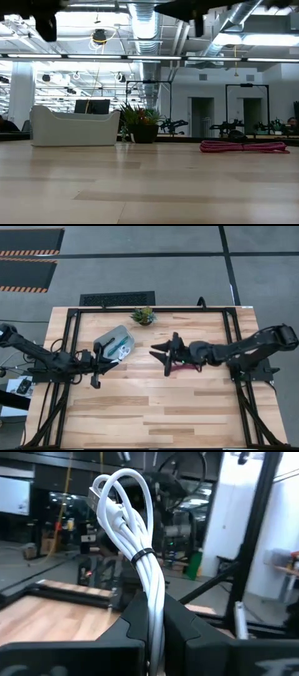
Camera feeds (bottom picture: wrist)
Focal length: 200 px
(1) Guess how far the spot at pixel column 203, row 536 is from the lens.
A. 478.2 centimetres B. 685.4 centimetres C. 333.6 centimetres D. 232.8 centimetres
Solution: A. 478.2 centimetres
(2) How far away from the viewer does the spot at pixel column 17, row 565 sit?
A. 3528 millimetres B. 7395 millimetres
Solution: A. 3528 millimetres
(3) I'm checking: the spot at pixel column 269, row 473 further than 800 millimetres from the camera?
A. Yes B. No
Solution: B. No
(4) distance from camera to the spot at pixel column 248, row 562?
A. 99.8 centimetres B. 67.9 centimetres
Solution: B. 67.9 centimetres
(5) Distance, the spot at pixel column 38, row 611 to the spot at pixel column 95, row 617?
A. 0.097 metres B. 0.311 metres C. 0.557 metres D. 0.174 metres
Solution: D. 0.174 metres
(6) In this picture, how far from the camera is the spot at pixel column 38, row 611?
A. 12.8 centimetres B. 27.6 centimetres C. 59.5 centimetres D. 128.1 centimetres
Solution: C. 59.5 centimetres
